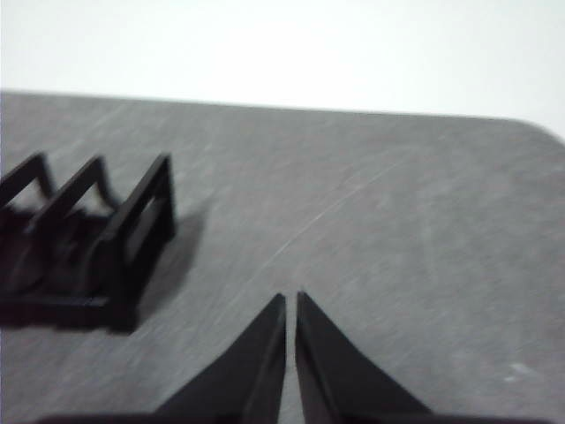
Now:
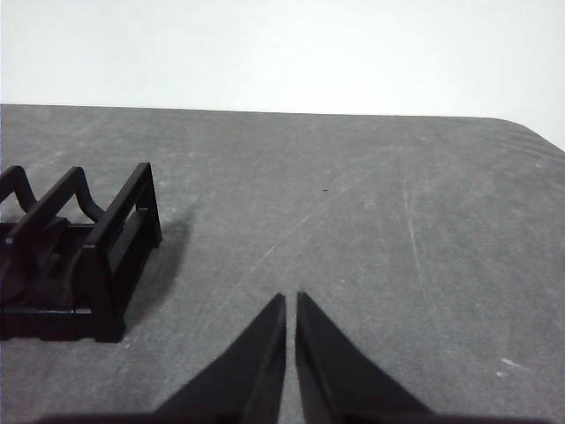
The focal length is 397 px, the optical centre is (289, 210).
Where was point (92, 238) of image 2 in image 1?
[109, 230]
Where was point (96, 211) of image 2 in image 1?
[113, 202]
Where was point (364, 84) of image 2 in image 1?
[382, 80]
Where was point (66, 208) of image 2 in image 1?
[84, 198]
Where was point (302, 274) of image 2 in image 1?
[314, 271]
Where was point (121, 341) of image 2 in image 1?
[133, 333]
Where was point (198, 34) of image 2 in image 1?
[217, 26]
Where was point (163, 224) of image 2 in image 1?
[179, 217]
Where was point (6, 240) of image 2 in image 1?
[26, 230]
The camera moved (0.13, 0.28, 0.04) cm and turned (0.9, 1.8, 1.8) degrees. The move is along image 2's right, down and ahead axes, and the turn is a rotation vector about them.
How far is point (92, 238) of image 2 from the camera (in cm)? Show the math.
In image 1: (109, 230)
Lens distortion: small
Corrected for the turn = (109, 230) rotated by (-0.9, -1.8, -1.8) degrees = (94, 243)
Disparity in y = 243 - 238 = 5 px, too small to triangulate
Estimated depth ≈ 23.4 cm
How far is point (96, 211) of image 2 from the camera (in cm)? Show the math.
In image 1: (113, 202)
Lens distortion: small
Corrected for the turn = (113, 202) rotated by (-0.9, -1.8, -1.8) degrees = (98, 214)
Disparity in y = 214 - 211 = 3 px, too small to triangulate
Estimated depth ≈ 32.8 cm
